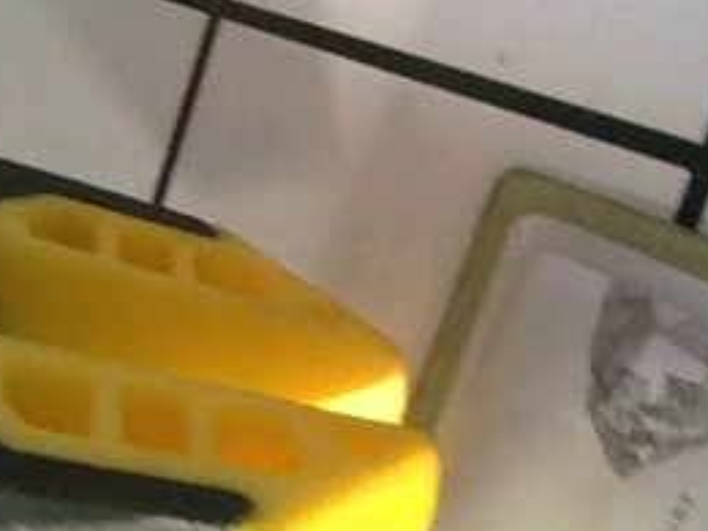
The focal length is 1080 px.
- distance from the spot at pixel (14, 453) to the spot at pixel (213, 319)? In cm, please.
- approx. 4.5 cm
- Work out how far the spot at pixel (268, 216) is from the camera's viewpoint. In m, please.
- approx. 0.191 m
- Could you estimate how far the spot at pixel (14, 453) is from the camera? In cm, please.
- approx. 10.5 cm
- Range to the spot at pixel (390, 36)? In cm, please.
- approx. 17.8 cm
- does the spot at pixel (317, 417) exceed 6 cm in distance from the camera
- yes
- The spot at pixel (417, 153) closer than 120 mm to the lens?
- no
